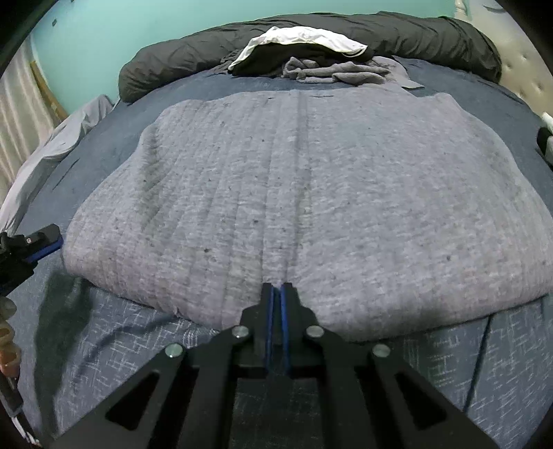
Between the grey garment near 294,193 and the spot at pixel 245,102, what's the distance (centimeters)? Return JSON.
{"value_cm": 19.2}
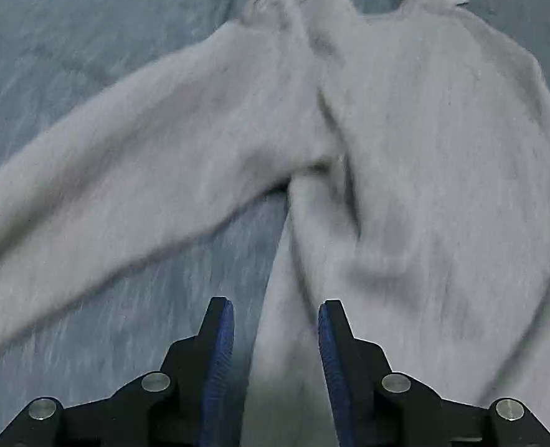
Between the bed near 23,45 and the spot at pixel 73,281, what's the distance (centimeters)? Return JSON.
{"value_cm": 26.1}
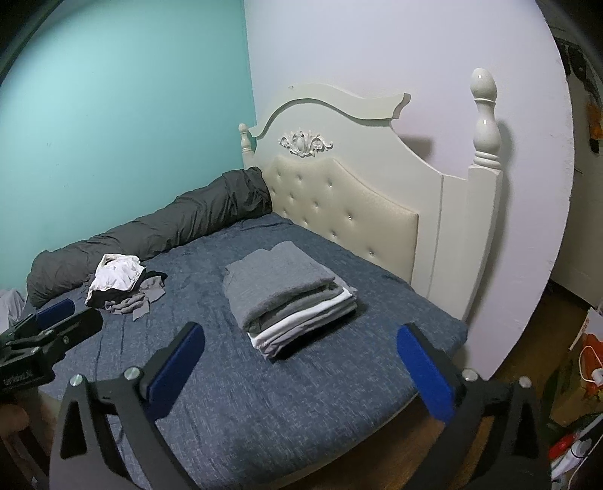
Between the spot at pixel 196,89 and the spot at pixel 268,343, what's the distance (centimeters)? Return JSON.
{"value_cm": 151.3}
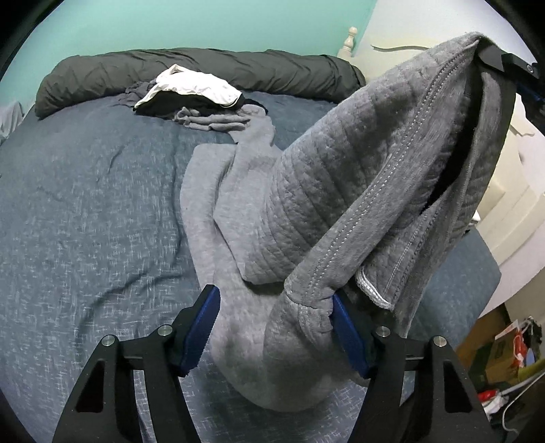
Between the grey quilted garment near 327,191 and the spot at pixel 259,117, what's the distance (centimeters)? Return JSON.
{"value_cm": 60.3}
